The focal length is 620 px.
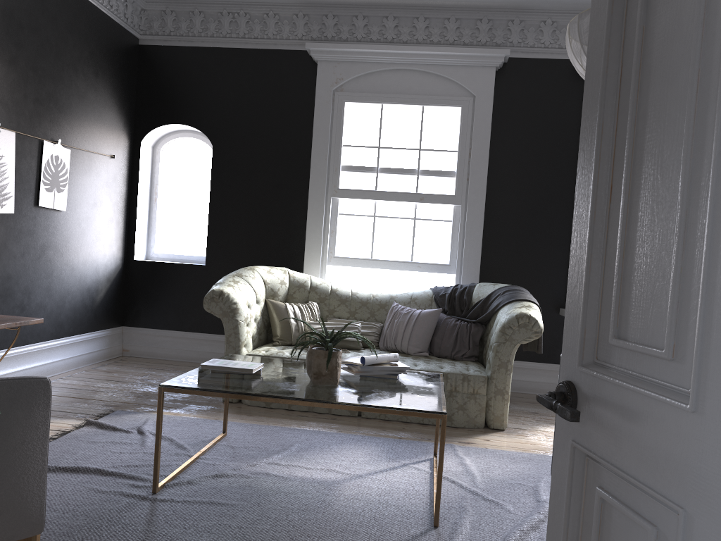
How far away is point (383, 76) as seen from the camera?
6.52 meters

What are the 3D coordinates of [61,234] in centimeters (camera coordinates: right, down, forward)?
(-275, -44, 575)

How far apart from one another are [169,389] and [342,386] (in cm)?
91

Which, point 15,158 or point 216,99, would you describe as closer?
point 15,158

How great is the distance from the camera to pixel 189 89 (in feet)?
22.5

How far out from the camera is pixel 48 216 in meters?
5.54

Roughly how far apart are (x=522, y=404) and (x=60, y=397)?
4059 millimetres

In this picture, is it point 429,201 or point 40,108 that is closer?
point 40,108

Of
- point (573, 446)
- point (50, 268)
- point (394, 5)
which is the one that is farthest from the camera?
point (394, 5)

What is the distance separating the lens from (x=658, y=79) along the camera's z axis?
118cm

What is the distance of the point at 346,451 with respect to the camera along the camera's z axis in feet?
13.4

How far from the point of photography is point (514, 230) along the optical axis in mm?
6506

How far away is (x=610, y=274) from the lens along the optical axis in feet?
4.27

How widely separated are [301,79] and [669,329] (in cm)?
618

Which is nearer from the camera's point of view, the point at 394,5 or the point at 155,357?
the point at 394,5

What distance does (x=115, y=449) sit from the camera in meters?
3.81

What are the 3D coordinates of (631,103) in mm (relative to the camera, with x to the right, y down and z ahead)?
(543, -360, 1249)

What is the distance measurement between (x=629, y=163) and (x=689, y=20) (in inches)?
10.7

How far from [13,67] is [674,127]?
5252 millimetres

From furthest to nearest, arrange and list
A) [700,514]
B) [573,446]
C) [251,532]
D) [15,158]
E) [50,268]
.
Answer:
[50,268], [15,158], [251,532], [573,446], [700,514]

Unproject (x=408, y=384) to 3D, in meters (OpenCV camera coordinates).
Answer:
(0.27, 0.59, 3.60)

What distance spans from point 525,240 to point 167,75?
4.29 metres

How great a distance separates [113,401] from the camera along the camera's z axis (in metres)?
4.97
